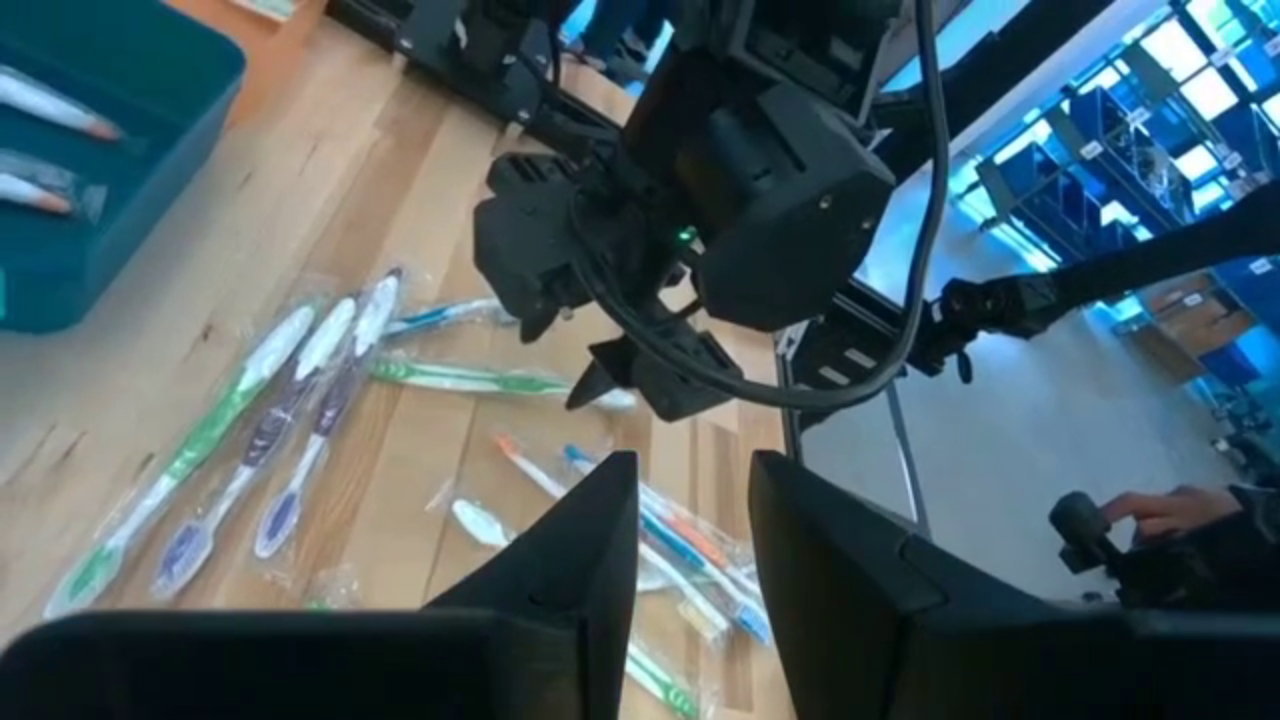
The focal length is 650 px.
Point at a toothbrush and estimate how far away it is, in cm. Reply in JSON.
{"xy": [189, 551], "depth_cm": 27.6}
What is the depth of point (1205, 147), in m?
3.619
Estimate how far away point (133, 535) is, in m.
0.268
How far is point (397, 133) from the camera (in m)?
0.494
